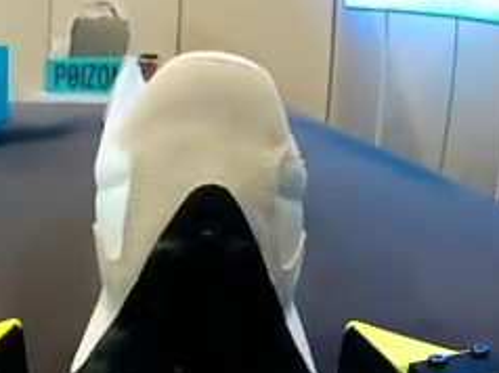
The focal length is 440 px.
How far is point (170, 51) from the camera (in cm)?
233.6
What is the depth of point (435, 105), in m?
2.285
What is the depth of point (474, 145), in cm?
231.0
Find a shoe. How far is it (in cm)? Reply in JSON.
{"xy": [193, 348], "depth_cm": 12.8}
